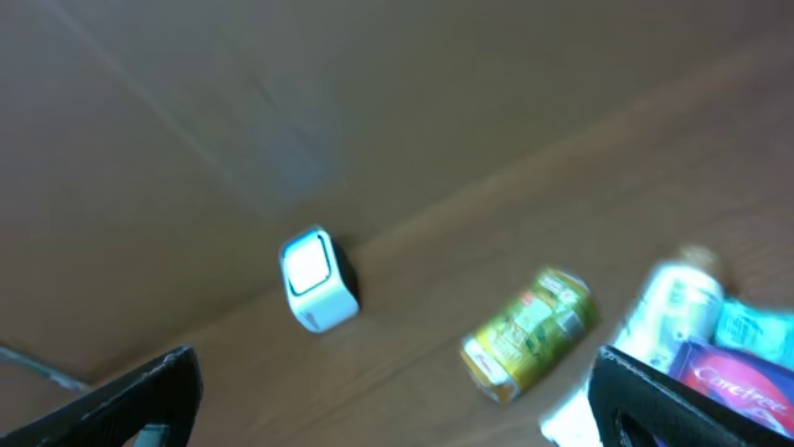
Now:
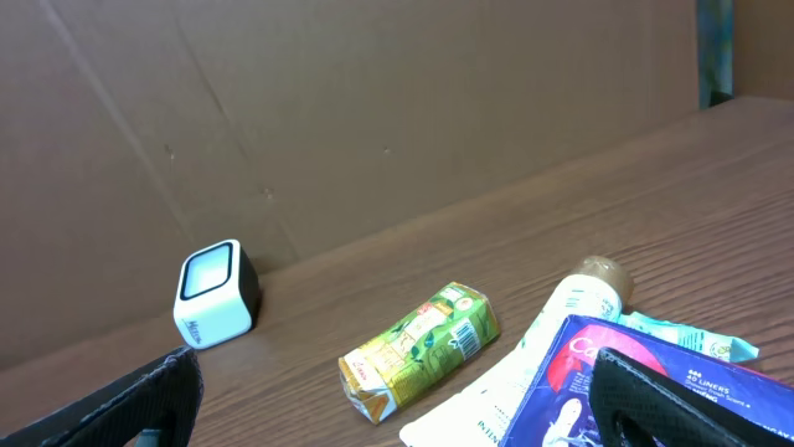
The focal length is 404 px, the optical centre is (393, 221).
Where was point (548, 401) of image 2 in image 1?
hidden
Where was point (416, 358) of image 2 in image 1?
[532, 351]
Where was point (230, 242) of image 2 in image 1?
[319, 235]
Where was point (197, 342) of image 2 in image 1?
[316, 327]
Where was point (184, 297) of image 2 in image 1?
[295, 293]
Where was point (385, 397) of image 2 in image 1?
[511, 387]
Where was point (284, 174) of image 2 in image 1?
[353, 159]
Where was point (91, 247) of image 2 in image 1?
[195, 251]
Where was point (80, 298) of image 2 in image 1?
[196, 291]
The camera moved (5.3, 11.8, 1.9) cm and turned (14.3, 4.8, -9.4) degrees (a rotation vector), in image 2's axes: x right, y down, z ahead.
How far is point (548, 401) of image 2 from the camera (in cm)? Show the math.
Match in image 1: hidden, so can't triangulate
Depth by eye ≈ 19.6 cm
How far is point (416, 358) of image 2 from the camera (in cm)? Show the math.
Match in image 1: (532, 351)
Lens distortion: small
Corrected for the turn = (532, 351) rotated by (-14.3, -4.8, 9.4) degrees = (476, 491)
Parallax in y = 491 - 358 = 133 px
Pixels from centre = 491 - 221 = 270 px
Depth = (focal length × move down - pixels from centre × move ahead) / parallax = (404 × 11.8 - 270 × 1.9) / 133 = (4767.2 - 513) / 133 = 4254.2 / 133 = 32.0 cm
